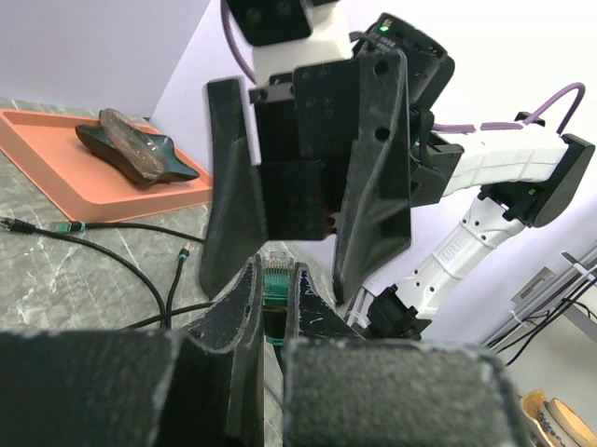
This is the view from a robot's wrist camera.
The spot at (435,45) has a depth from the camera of 23.9 cm.
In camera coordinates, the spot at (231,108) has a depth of 19.9 cm.
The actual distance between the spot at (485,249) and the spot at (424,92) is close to 30.9 cm.
